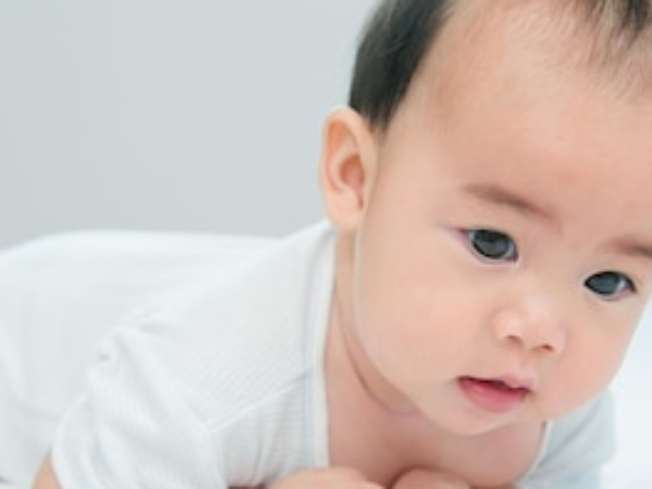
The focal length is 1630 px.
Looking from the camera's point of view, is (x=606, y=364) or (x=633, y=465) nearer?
(x=606, y=364)

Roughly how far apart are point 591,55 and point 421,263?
0.54 feet

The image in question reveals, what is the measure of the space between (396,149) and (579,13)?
15cm

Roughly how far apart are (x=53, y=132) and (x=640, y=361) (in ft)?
3.93

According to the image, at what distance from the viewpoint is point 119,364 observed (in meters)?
1.14

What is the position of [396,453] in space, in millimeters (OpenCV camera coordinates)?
(51, 152, 1191)

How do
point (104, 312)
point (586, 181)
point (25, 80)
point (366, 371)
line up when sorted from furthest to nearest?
point (25, 80), point (104, 312), point (366, 371), point (586, 181)

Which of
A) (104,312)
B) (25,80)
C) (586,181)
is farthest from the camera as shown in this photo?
(25,80)

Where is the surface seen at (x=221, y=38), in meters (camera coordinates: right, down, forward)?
(-0.17, -0.33, 2.60)

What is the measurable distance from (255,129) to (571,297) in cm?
166

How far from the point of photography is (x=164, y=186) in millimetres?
2622

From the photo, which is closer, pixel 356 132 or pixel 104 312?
pixel 356 132

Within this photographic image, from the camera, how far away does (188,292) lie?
1.21 m

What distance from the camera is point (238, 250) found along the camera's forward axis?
4.62 ft

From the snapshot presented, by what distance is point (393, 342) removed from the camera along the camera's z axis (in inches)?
40.7

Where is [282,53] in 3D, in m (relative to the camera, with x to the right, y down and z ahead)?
(-0.07, -0.31, 2.60)

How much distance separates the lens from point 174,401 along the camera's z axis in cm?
109

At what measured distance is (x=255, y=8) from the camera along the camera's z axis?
2.60 meters

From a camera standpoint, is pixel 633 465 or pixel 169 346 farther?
pixel 633 465

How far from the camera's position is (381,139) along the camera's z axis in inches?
42.0

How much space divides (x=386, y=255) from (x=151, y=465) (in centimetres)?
21

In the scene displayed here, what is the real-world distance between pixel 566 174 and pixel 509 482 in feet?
1.09

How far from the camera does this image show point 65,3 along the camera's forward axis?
259 centimetres
